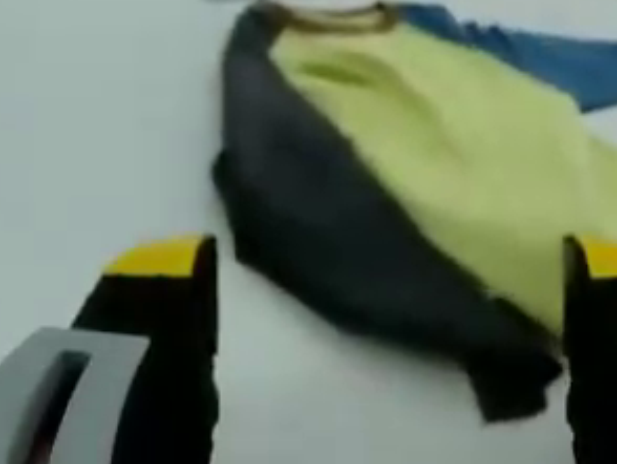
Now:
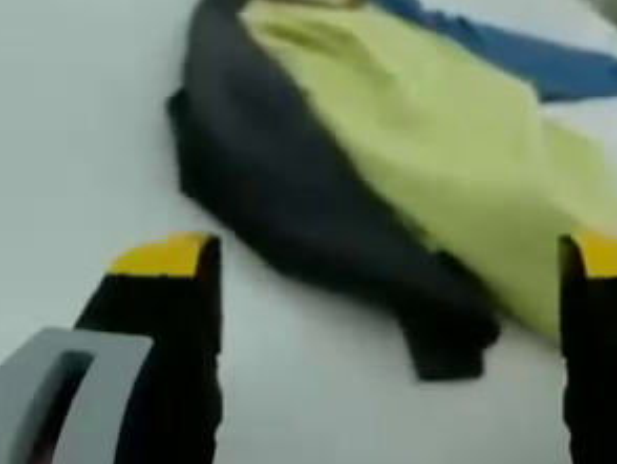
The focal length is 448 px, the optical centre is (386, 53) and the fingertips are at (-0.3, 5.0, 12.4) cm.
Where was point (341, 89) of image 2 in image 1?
[380, 126]
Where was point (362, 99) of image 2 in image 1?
[402, 135]
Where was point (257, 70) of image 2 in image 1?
[294, 117]
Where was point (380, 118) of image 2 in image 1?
[422, 154]
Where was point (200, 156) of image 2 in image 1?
[251, 221]
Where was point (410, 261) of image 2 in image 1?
[467, 309]
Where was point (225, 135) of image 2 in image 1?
[271, 195]
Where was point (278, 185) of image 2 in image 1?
[330, 245]
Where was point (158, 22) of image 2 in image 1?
[188, 63]
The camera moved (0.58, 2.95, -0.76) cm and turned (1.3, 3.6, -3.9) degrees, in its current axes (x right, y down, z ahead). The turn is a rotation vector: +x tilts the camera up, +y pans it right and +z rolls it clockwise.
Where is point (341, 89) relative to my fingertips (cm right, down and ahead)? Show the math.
In image 1: (380, 126)
Lens distortion: small
Corrected for the turn = (380, 126) rotated by (-1.3, -3.6, 3.9) degrees = (346, 135)
Shift in y = 135 - 89 = 46 px
Pixels from centre = 135 - 53 = 82 px
Depth = (focal length · move down - pixels from centre · move ahead) / shift = (448 · 2.95 - 82 · (-0.76)) / 46 = (1321.6 - (-62.32)) / 46 = 1383.92 / 46 = 30.1 cm
Right of the camera = (x - centre x) · depth / focal length = (341 - 386) · 30.1 / 448 = -3.0 cm
Down from the camera = (y - centre y) · depth / focal length = (89 - 53) · 30.1 / 448 = 2.4 cm
From the fingertips = (right, down, depth) - fingertips = (-3.0, 2.4, 30.1) - (-0.3, 5.0, 12.4) = (-2.7, -2.6, 17.7) cm
Would closing now pinch that exact spot? no
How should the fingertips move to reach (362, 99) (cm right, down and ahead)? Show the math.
In image 1: (402, 135)
Lens distortion: small
Corrected for the turn = (402, 135) rotated by (-1.3, -3.6, 3.9) degrees = (368, 146)
Shift in y = 146 - 99 = 47 px
Pixels from centre = 146 - 53 = 93 px
Depth = (focal length · move down - pixels from centre · move ahead) / shift = (448 · 2.95 - 93 · (-0.76)) / 47 = (1321.6 - (-70.68)) / 47 = 1392.28 / 47 = 29.6 cm
Right of the camera = (x - centre x) · depth / focal length = (362 - 386) · 29.6 / 448 = -1.6 cm
Down from the camera = (y - centre y) · depth / focal length = (99 - 53) · 29.6 / 448 = 3.0 cm
From the fingertips = (right, down, depth) - fingertips = (-1.6, 3.0, 29.6) - (-0.3, 5.0, 12.4) = (-1.3, -2.0, 17.2) cm
Would closing now pinch that exact spot? no
